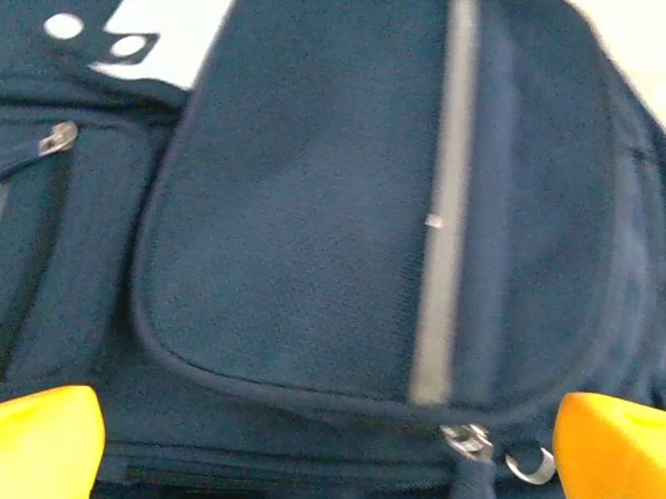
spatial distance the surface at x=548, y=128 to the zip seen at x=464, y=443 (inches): 4.6
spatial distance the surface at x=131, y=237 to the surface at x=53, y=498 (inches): 5.2
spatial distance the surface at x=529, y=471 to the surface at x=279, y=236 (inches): 4.4
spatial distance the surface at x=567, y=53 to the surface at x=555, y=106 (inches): 1.3
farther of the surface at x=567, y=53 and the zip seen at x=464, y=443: surface at x=567, y=53
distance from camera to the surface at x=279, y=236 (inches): 7.0
